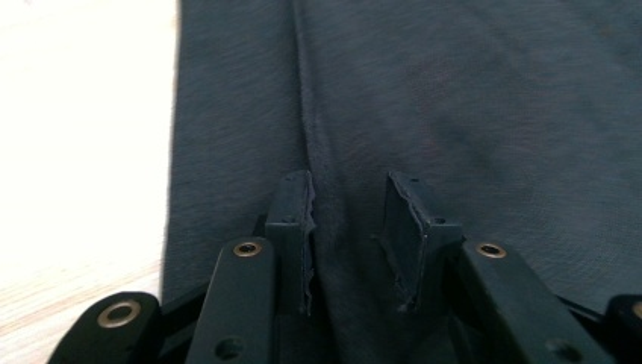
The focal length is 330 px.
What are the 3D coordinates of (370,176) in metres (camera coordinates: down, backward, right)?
(-0.002, -0.131, 0.019)

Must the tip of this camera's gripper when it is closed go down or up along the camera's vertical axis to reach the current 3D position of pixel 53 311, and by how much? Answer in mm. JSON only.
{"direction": "down", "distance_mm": 36}

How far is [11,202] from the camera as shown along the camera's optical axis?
0.13 m

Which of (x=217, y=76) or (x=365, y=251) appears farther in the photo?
(x=217, y=76)

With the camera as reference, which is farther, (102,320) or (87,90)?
(87,90)

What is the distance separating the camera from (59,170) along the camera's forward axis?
135mm

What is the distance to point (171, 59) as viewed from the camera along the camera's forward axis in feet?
0.52

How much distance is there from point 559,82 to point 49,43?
25.3 centimetres

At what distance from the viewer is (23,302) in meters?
0.11

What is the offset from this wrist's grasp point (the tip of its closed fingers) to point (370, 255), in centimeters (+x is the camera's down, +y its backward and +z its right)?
(1.8, 0.1, 0.7)

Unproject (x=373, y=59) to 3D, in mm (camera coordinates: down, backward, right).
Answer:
(-62, -167, 26)

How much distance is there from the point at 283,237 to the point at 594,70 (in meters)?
0.18

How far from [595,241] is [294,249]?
108 mm

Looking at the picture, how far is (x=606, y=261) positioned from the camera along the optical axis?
0.356ft

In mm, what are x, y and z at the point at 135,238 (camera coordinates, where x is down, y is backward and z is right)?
(20, -118, -67)

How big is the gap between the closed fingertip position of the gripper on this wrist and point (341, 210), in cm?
1.0

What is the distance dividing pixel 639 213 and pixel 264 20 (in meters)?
0.18

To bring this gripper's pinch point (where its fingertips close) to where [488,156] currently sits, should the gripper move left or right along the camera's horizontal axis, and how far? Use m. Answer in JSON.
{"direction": "right", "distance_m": 0.059}

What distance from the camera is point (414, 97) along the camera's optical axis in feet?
0.51

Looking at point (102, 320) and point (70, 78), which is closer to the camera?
point (102, 320)

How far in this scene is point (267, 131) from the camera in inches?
5.66

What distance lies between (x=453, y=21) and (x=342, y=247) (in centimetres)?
14.2

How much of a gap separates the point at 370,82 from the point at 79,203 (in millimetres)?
136

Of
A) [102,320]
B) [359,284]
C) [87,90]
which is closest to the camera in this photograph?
[102,320]

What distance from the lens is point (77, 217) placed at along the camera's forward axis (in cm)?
12.7

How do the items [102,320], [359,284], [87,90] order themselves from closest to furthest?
[102,320], [359,284], [87,90]

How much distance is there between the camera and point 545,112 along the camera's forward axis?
14.8 centimetres
